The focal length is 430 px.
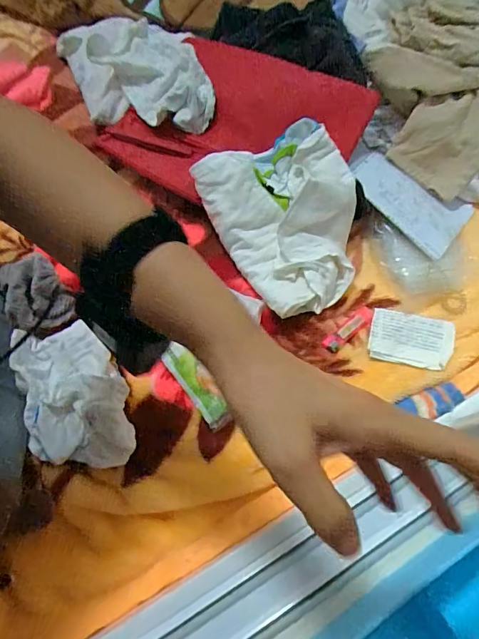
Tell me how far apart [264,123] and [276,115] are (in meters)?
0.032

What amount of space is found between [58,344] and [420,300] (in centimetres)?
46.6

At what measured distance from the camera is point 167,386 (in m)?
0.518

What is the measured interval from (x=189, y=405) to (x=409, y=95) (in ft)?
1.698

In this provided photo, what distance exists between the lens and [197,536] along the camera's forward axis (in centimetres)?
47.4

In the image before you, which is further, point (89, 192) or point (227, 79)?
point (227, 79)

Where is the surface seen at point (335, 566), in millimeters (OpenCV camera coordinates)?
(91, 234, 408)

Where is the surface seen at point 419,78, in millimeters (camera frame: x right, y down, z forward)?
(247, -331, 589)

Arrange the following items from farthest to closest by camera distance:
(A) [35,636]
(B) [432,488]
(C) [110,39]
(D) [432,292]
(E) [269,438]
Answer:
(C) [110,39] > (D) [432,292] > (A) [35,636] > (B) [432,488] > (E) [269,438]

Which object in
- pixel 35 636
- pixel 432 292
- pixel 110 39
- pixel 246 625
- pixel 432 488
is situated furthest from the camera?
pixel 110 39

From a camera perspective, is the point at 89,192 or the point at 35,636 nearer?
the point at 89,192

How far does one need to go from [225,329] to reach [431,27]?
64.3cm

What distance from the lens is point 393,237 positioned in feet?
1.942

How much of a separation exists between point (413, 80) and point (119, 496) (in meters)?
0.656

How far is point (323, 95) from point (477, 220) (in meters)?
0.292

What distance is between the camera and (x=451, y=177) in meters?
0.626

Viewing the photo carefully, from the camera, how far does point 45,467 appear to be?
48.1 cm

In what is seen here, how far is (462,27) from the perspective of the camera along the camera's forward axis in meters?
0.613

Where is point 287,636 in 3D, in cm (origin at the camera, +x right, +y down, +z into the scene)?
(4.5, 29.3, 39.8)

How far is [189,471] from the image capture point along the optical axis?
0.489m

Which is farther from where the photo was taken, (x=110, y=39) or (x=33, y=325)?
(x=110, y=39)

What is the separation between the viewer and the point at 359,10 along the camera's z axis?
2.259 ft

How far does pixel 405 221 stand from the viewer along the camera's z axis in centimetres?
59.6
